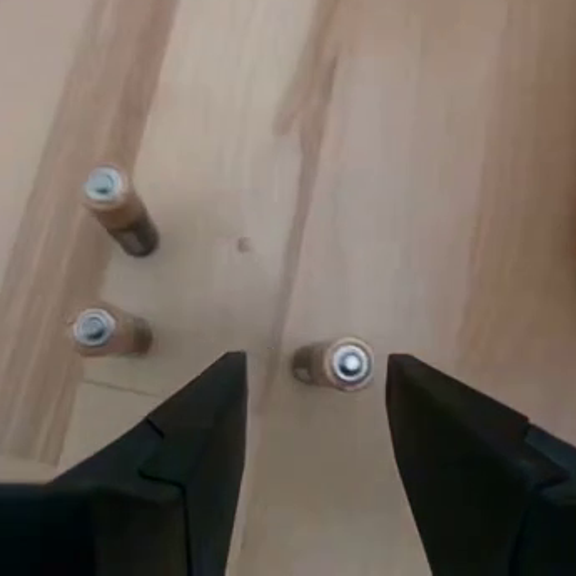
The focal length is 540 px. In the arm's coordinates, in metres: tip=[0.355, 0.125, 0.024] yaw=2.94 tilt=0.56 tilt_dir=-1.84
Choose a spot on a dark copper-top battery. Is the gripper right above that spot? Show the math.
Dark copper-top battery: pixel (112, 201)
Where the gripper would land: (322, 371)
Error right in the image ~ -0.040 m
Error up in the image ~ 0.030 m
Image right, in the arm's axes = (cos(yaw), sin(yaw)) = (cos(2.94), sin(2.94)) = (-0.980, 0.200)
Image up, in the arm's axes = (-sin(yaw), cos(yaw)) = (-0.200, -0.980)
Move = error right * image right + error up * image up = -0.040 * (-0.980, 0.200) + 0.030 * (-0.200, -0.980) = (0.033, -0.037) m
Goal = tip + move = (0.355, 0.125) + (0.033, -0.037) = (0.388, 0.088) m
Length of the move = sqrt(0.033**2 + (-0.037)**2) = 0.050 m
Lined up (within 0.02 m)? 0.050 >= 0.02, so no
